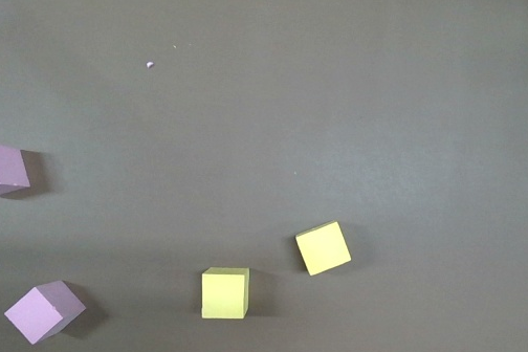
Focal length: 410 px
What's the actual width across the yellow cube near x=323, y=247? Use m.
0.061 metres

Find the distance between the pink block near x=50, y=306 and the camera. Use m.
0.565 metres

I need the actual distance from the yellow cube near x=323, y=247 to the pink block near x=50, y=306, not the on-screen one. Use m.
0.391 metres

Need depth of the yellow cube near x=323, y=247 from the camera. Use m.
0.564 metres

